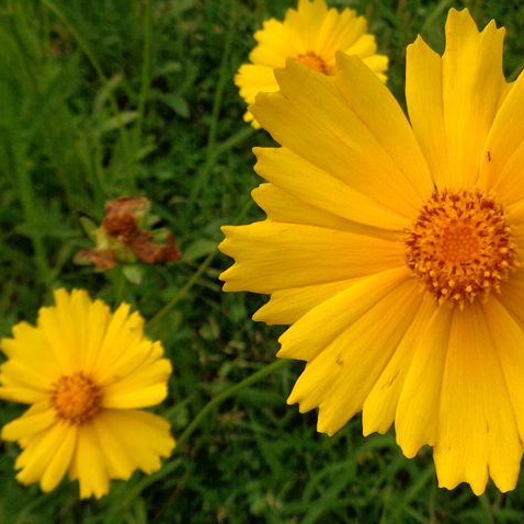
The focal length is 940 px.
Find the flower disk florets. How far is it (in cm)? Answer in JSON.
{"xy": [459, 246], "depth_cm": 11.9}
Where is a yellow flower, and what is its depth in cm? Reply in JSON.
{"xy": [470, 248], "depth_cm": 11.9}
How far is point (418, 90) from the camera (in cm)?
11.8
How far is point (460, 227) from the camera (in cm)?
11.9
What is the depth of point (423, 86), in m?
0.12
